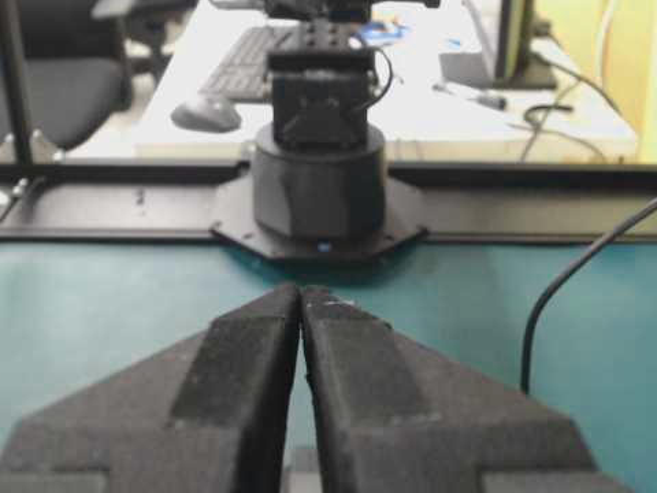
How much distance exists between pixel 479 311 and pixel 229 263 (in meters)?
0.203

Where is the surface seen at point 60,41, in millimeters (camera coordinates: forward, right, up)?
(1968, -587, 449)

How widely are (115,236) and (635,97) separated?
1303 millimetres

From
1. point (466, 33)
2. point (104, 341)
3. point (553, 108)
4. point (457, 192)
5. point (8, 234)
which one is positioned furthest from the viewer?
point (466, 33)

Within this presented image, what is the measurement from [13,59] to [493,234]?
459 millimetres

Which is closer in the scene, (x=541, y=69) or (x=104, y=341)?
(x=104, y=341)

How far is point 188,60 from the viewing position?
1.317 meters

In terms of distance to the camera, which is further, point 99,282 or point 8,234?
point 8,234

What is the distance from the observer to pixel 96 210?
0.795m

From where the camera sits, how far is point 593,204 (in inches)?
31.87

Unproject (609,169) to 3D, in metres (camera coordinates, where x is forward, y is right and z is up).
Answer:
(0.841, 0.264, 0.072)

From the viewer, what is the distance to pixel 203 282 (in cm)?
68.2

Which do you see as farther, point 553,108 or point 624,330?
point 553,108

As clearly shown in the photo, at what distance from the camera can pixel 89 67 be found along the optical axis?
199.0 centimetres

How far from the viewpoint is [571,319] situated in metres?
0.647

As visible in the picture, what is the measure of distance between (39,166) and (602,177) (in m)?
0.536

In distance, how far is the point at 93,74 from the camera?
6.394 feet

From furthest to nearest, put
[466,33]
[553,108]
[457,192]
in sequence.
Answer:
[466,33] → [553,108] → [457,192]

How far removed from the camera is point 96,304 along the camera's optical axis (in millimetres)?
653

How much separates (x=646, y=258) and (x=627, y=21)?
1.075 metres

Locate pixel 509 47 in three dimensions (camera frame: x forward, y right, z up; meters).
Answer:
(1.170, 0.236, 0.259)

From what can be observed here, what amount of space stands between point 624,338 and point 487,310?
9.7 centimetres

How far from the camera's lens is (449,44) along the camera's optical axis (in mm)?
1390
